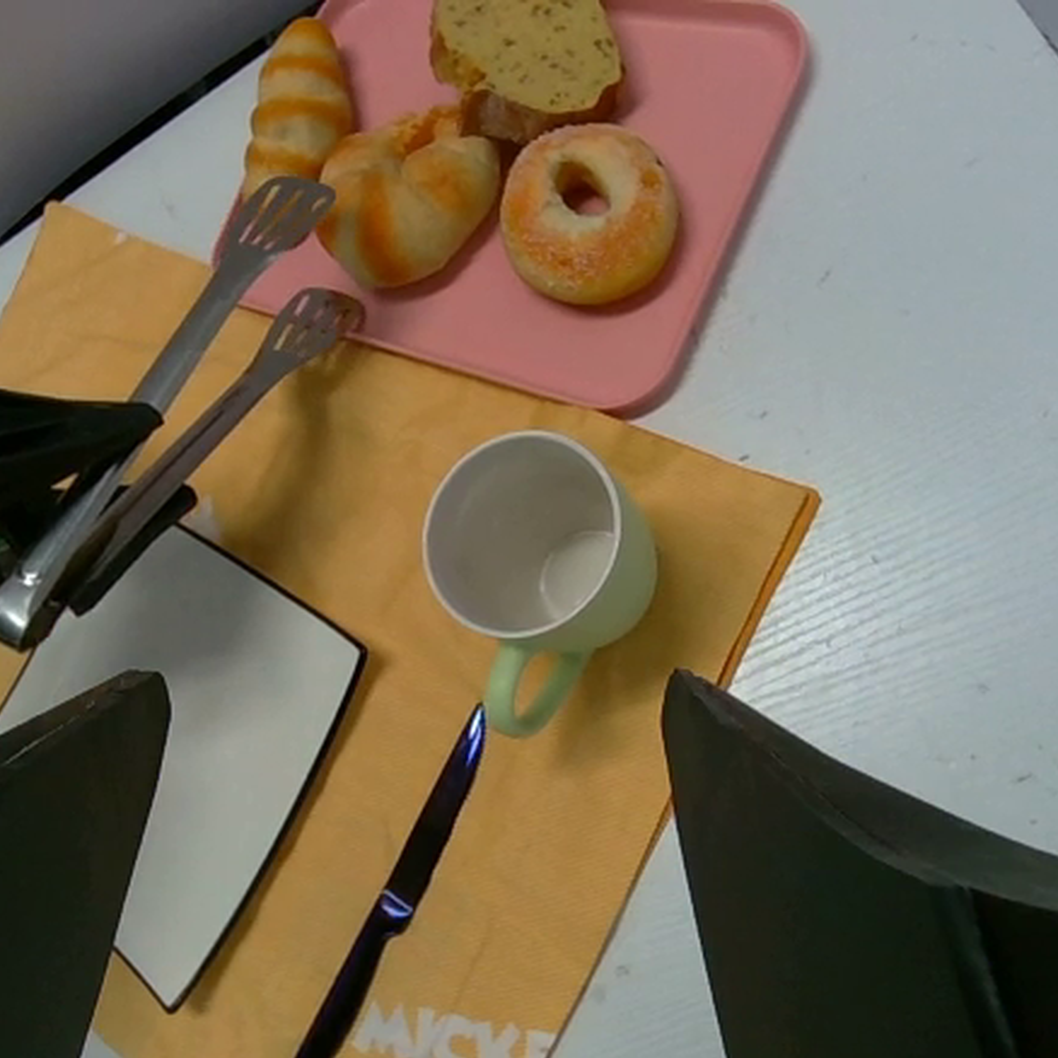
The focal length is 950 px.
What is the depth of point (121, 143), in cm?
68.3
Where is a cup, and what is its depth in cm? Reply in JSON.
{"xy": [539, 549], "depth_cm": 44.4}
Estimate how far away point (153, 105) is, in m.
0.666
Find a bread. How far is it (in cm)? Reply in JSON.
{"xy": [535, 66], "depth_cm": 47.5}
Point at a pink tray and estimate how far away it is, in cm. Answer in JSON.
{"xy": [718, 66], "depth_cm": 47.2}
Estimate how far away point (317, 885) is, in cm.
48.0
